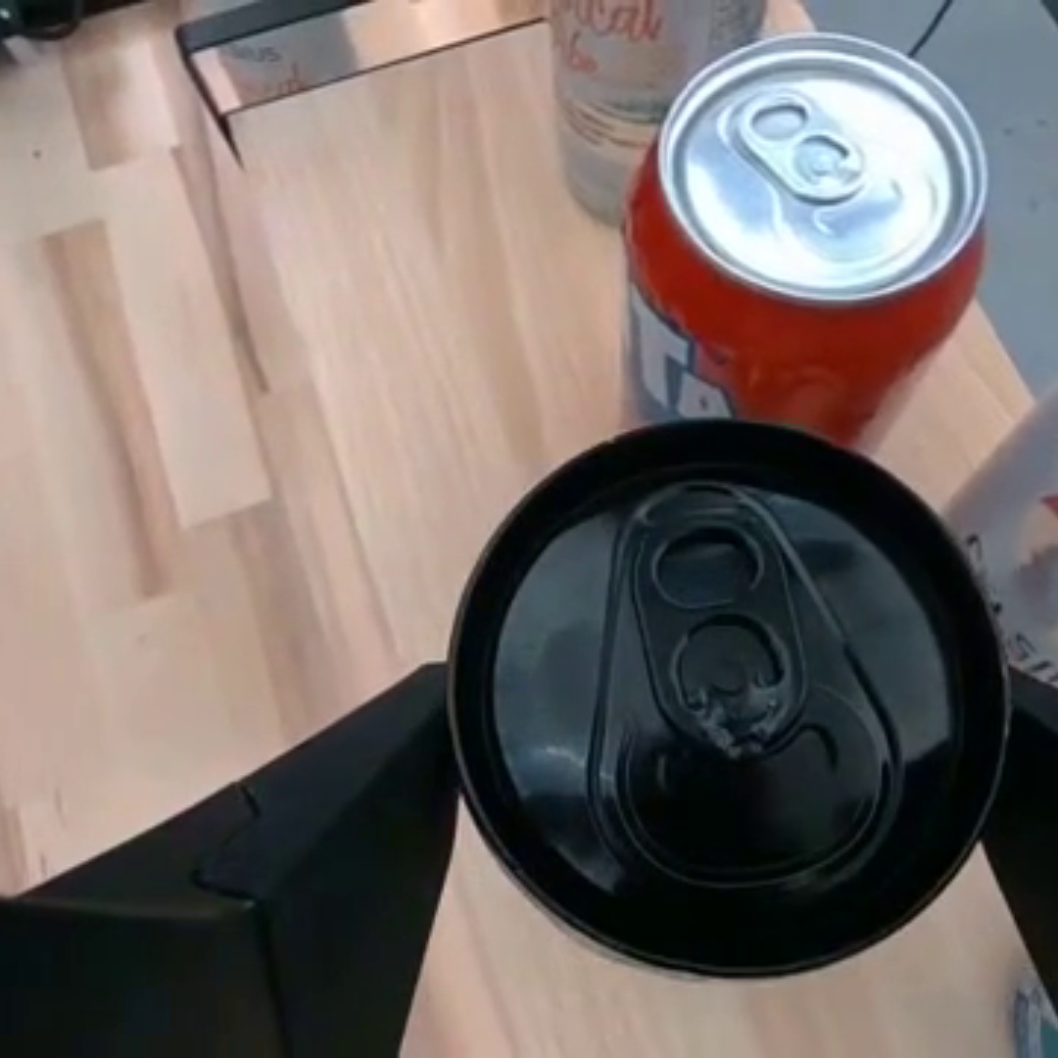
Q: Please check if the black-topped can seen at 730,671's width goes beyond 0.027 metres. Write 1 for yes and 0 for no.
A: 1
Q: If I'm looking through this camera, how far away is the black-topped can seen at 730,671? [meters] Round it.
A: 0.09 metres
